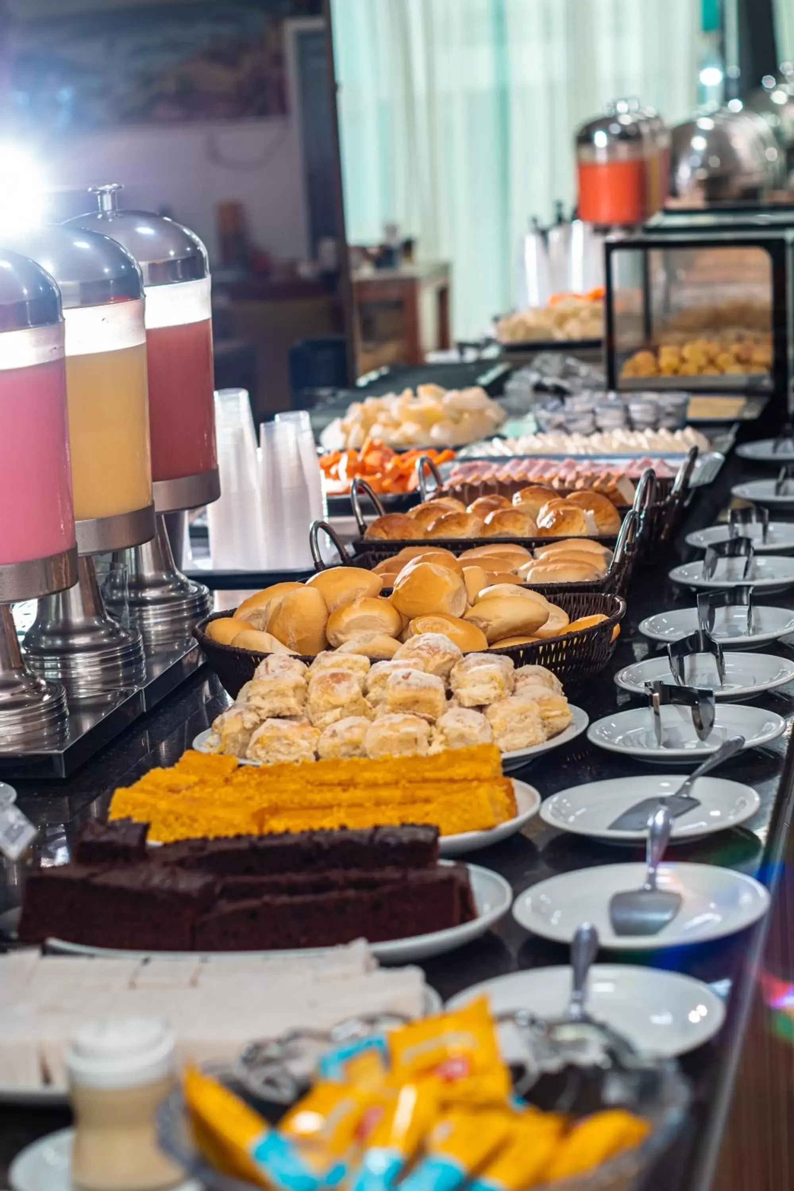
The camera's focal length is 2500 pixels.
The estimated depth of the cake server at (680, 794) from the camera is 7.4 feet.
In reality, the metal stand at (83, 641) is 0.4 feet wide.
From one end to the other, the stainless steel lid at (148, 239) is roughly 0.5 feet.
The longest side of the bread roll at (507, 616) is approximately 0.3 feet.
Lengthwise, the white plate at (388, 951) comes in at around 1.2 feet.
